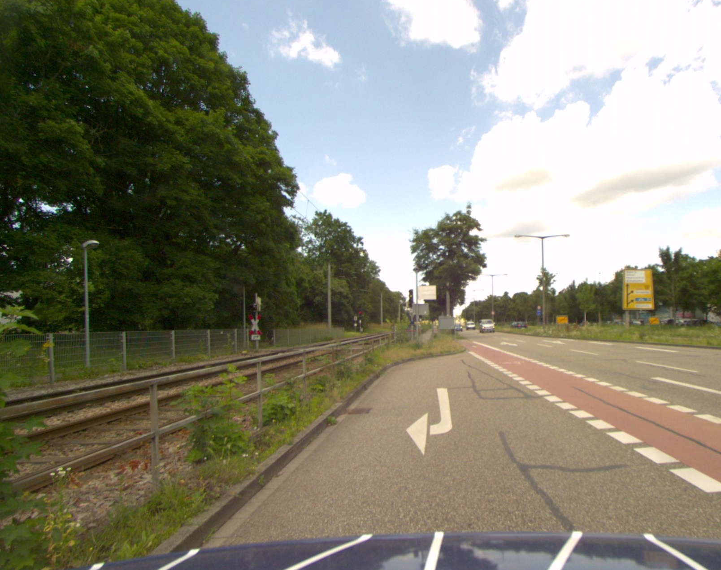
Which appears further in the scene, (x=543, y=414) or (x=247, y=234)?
(x=247, y=234)

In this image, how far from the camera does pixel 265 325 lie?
3219cm

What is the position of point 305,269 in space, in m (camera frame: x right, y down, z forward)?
(-6.67, -2.01, 58.55)

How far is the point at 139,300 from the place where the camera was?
21.4m

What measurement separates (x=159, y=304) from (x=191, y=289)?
5.04 feet

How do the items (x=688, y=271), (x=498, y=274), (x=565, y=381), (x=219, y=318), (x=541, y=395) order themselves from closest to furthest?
1. (x=541, y=395)
2. (x=565, y=381)
3. (x=219, y=318)
4. (x=688, y=271)
5. (x=498, y=274)

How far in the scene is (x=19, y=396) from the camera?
1152cm

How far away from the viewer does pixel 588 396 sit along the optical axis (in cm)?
772

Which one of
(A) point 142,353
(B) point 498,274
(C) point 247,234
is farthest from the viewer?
(B) point 498,274

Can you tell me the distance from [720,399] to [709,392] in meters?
0.73

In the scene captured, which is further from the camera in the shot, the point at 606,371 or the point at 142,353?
the point at 142,353

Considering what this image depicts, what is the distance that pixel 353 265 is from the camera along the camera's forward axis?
65851 millimetres

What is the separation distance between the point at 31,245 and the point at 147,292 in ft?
16.3

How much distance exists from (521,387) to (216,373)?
10853 mm

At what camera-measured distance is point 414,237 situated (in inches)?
1644

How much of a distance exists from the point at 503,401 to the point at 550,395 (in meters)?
1.12

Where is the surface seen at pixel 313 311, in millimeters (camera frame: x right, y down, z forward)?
(-5851, 3838, 59160)

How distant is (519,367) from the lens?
13.3 metres

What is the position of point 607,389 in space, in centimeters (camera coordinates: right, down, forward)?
(563, 233, 820)

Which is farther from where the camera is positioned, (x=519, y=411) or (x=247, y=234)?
(x=247, y=234)

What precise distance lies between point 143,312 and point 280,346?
9.00 metres

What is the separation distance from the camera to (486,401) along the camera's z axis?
806cm

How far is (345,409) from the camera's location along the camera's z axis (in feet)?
25.5
